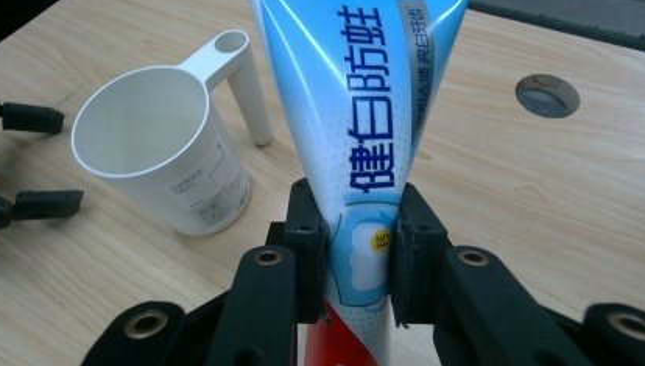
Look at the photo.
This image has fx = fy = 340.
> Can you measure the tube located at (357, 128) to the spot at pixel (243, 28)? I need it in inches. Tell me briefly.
Roughly 13.1 in.
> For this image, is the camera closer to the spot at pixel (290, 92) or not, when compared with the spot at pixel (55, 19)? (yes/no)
yes
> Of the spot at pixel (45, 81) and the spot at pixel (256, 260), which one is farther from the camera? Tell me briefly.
The spot at pixel (45, 81), by depth.
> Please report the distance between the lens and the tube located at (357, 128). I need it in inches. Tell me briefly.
Approximately 3.0 in.
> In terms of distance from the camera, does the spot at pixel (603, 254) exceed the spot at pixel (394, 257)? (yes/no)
yes
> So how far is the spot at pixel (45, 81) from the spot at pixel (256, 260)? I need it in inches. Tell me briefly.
Close to 16.0 in.
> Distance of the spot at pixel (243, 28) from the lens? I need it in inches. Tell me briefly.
14.1 in from the camera.
